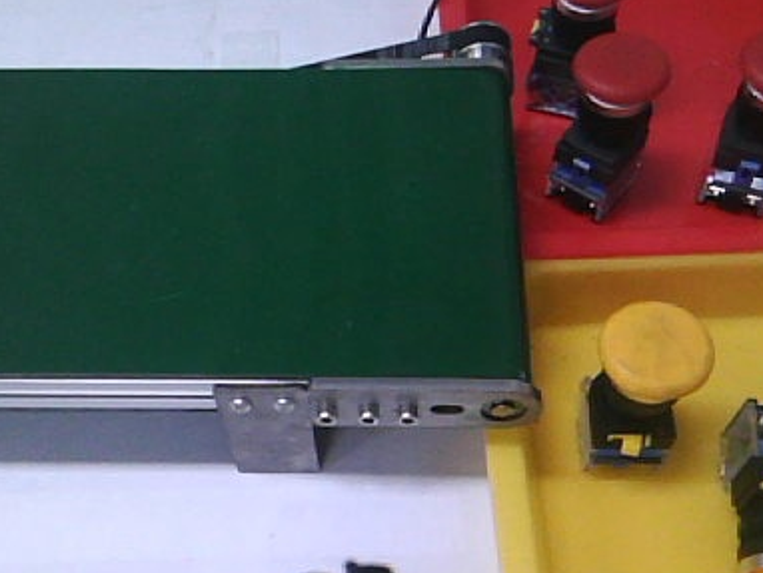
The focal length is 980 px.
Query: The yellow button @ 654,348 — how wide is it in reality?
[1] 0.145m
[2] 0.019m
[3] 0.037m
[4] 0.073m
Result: 3
